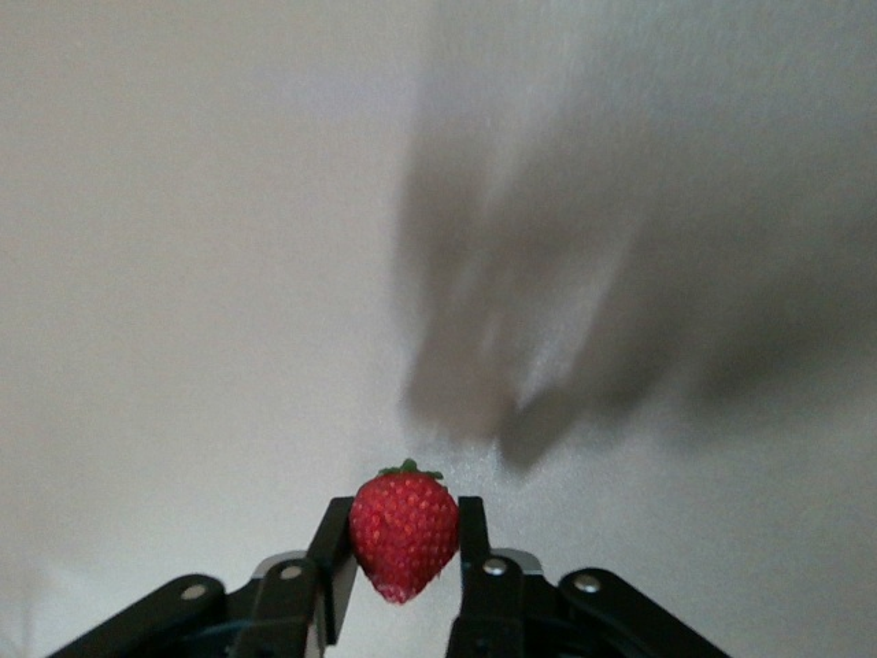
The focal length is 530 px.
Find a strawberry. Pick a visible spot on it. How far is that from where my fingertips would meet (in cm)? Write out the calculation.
Where the fingertips would meet: at (407, 524), depth ~ 16.4 cm
Strawberry: at (403, 513), depth ~ 13.9 cm
Forward = object depth - fingertip depth = 13.9 - 16.4 = -2.5 cm
Right of the fingertips ~ 0.1 cm
Down from the fingertips ~ -1.2 cm
Total distance = sqrt(forward**2 + right**2 + down**2) = sqrt((-2.5)**2 + 0.1**2 + (-1.2)**2) = 2.8 cm
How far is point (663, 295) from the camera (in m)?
0.13
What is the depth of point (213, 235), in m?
0.17
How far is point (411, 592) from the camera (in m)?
0.14
